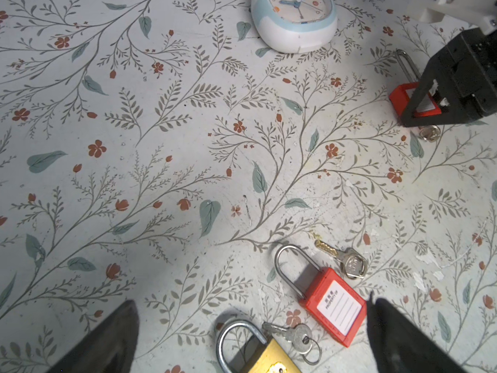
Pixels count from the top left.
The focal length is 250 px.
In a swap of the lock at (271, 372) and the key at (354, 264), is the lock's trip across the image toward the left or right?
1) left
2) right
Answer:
2)
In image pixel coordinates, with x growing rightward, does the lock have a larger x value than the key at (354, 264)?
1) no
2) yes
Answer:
1)
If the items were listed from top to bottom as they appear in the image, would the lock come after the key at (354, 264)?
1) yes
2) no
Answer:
1)
